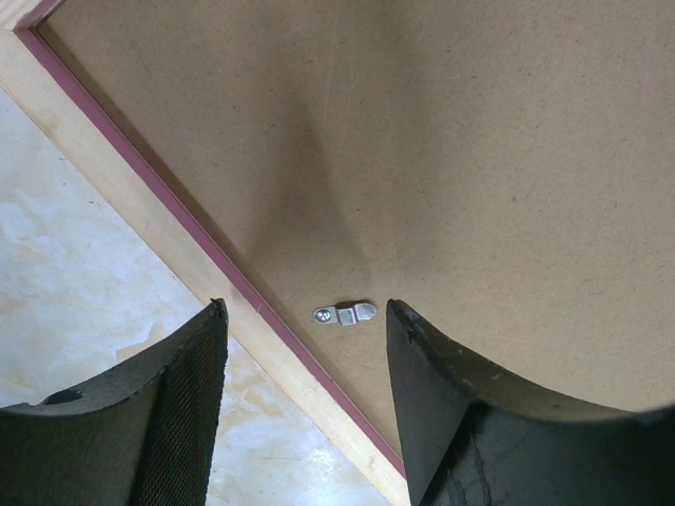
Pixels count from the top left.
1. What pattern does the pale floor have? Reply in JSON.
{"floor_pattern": "marbled"}
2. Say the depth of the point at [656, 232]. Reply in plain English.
The distance between the lens and the point at [656, 232] is 16.0 centimetres.
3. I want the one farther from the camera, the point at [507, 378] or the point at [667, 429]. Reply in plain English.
Between the point at [507, 378] and the point at [667, 429], the object deeper in the scene is the point at [507, 378].
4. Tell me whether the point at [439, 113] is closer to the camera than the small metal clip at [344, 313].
yes
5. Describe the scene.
A flat brown panel edged with a dark red strip and pale wood lies over a light, marbled surface. A small silver metal piece with a screw at one end is on the panel. Two dark gripper fingers reach in from the bottom of the photo.
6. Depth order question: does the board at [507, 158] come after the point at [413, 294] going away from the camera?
no
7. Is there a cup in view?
No, there is no cup in view.
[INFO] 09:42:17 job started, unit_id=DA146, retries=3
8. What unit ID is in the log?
The unit ID in the log is DA146.
